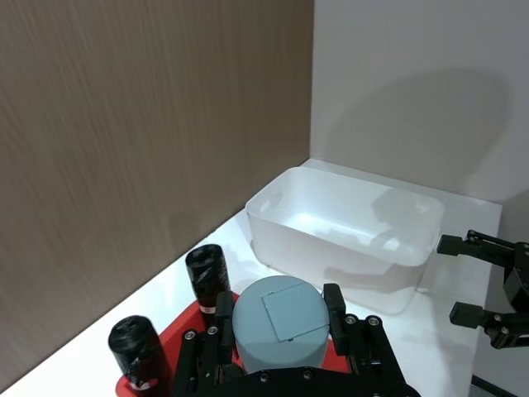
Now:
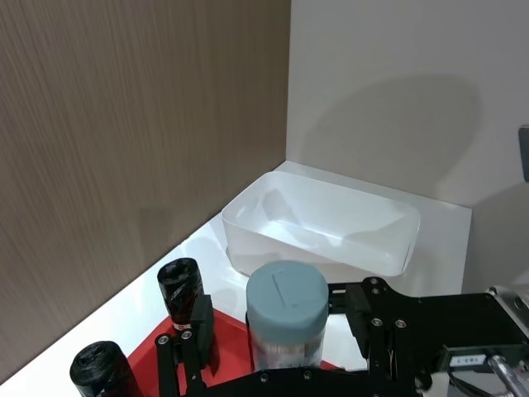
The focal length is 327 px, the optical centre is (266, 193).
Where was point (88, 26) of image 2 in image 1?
[123, 32]
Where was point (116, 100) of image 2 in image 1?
[148, 100]
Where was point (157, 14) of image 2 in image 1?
[184, 19]
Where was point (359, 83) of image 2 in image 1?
[382, 79]
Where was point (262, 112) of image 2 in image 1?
[285, 110]
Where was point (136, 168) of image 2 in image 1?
[166, 163]
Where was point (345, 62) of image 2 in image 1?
[368, 58]
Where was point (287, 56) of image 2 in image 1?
[309, 55]
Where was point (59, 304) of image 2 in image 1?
[98, 289]
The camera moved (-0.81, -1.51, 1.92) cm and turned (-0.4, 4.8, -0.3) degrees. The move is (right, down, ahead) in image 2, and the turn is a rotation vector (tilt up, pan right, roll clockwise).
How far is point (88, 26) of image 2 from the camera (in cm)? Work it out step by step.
Match in image 1: (123, 32)
Lens distortion: small
Without the rotation = (123, 32) rotated by (0.4, -4.8, 0.3) degrees = (89, 21)
Shift in y = 21 − 26 = -5 px, too small to triangulate
Estimated depth ≈ 39.1 cm
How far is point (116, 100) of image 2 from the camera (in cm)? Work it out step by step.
Match in image 1: (148, 100)
Lens distortion: small
Without the rotation = (148, 100) rotated by (0.4, -4.8, 0.3) degrees = (116, 94)
Shift in y = 94 − 100 = -6 px, too small to triangulate
Estimated depth ≈ 45.1 cm
